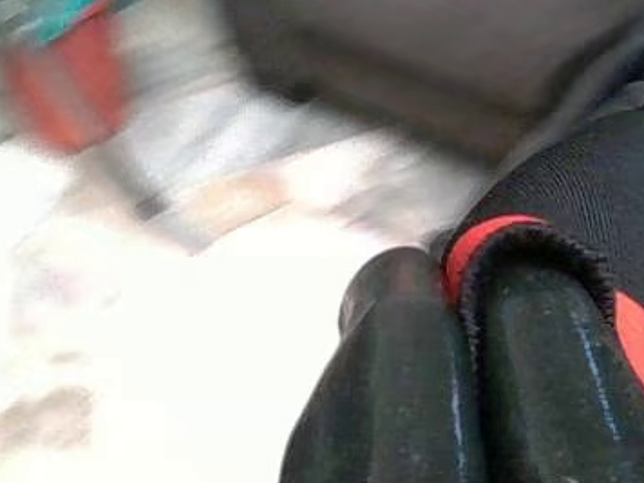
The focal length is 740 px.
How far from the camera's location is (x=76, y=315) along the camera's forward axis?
1069 millimetres

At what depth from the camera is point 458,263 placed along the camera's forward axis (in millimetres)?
77

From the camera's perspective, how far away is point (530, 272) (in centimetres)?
7.3

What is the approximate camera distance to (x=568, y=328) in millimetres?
65

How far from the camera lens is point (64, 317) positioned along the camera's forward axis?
1068mm

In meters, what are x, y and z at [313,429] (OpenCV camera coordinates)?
(-0.001, 0.016, 0.063)

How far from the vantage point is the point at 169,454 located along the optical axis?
0.910 metres

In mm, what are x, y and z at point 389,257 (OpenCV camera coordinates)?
(7, 2, 80)

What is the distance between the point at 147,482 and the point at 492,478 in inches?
35.56

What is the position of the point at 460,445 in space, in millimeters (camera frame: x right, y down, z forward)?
(11, 16, 57)

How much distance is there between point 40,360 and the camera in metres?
1.014

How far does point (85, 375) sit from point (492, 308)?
0.991 metres

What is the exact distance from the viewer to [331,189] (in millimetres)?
1186

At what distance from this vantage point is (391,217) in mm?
1171
